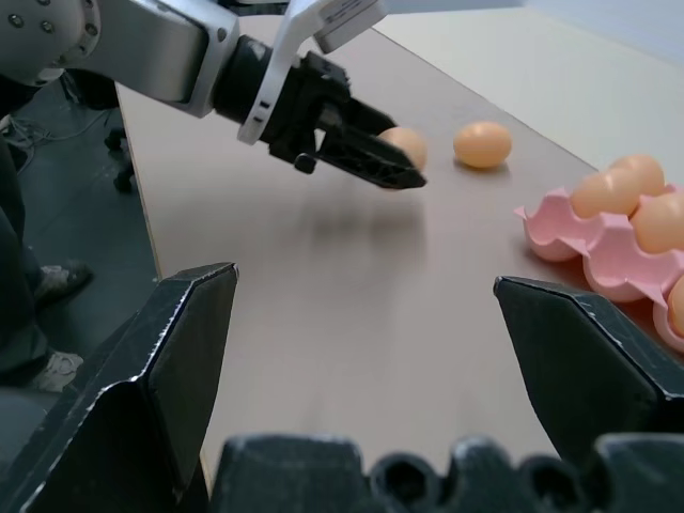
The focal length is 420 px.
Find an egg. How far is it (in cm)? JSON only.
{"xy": [483, 144], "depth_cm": 35.6}
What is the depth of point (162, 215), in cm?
31.3
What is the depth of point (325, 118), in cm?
24.7
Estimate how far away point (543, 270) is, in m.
0.283
